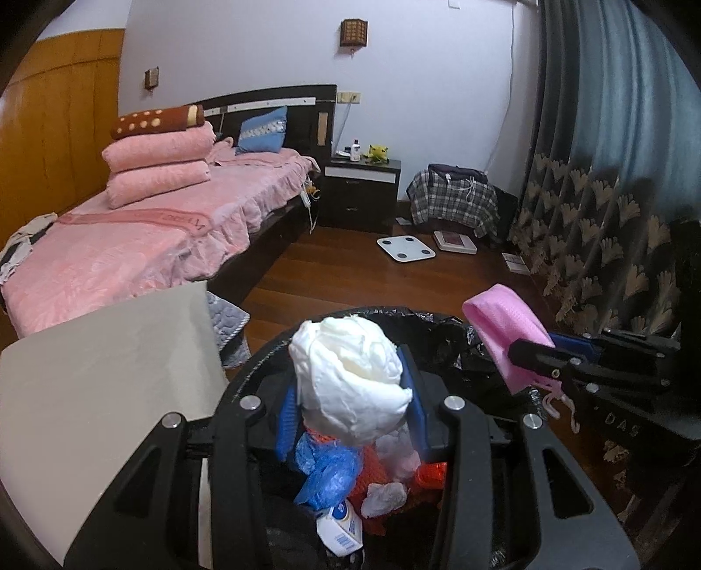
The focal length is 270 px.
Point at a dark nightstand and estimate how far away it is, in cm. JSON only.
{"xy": [361, 193], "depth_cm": 166.0}
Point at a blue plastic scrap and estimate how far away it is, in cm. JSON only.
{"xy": [325, 474], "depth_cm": 25.7}
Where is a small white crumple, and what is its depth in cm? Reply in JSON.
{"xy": [385, 493], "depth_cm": 24.7}
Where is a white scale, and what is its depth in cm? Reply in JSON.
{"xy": [405, 248], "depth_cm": 161.9}
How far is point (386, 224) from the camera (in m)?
1.755
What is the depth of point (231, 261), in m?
0.956
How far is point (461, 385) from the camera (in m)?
0.296
